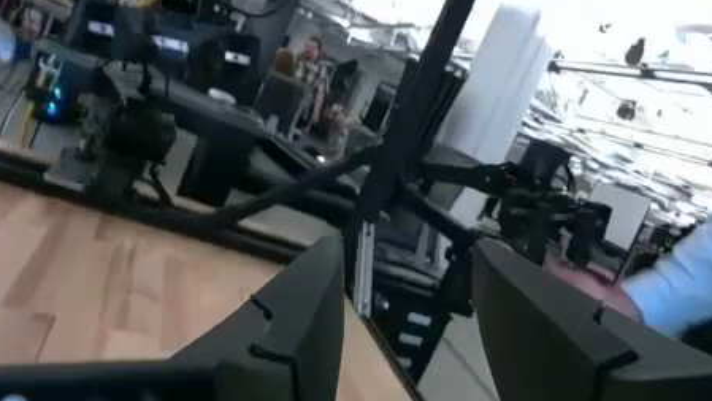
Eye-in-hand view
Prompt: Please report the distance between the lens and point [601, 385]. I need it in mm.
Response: Somewhere near 62mm.

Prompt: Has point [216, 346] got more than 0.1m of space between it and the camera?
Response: Nope

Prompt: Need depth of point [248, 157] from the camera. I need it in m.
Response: Roughly 1.124m.

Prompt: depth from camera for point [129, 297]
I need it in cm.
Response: I'd estimate 52.6cm.

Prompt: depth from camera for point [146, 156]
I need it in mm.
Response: Somewhere near 715mm.

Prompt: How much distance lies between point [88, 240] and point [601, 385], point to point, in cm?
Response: 63.8cm

